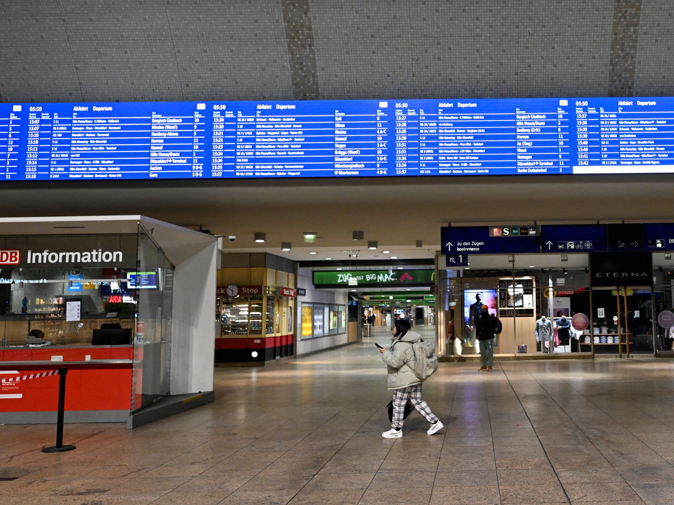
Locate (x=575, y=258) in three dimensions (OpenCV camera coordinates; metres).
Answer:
(6.95, 0.18, 18.36)

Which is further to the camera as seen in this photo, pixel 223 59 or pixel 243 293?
pixel 243 293

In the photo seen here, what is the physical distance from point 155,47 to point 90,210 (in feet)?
9.72

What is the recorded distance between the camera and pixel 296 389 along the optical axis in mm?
11761

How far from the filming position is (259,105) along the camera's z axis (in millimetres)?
8868

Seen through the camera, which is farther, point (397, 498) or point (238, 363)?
point (238, 363)

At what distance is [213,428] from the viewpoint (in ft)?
24.4

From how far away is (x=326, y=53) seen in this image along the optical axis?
901 centimetres

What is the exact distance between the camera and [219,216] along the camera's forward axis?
35.9ft

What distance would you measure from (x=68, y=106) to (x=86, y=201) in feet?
4.95

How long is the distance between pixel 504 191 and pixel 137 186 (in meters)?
5.38

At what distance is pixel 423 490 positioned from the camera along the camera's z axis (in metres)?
4.59

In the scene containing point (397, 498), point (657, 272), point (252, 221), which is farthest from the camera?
point (657, 272)

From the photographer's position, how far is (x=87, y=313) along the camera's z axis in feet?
30.1

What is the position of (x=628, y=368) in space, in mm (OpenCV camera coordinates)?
(6837, 2719, 14801)

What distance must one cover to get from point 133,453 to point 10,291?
4193mm

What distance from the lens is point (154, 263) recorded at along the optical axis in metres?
8.83

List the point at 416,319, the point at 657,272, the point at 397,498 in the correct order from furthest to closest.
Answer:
1. the point at 416,319
2. the point at 657,272
3. the point at 397,498

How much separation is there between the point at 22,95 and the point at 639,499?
9.50 m

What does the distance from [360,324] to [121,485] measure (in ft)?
115

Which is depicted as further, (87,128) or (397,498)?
(87,128)

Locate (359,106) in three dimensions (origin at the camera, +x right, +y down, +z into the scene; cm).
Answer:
(32, -206, 888)

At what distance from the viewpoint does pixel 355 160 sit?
881 centimetres
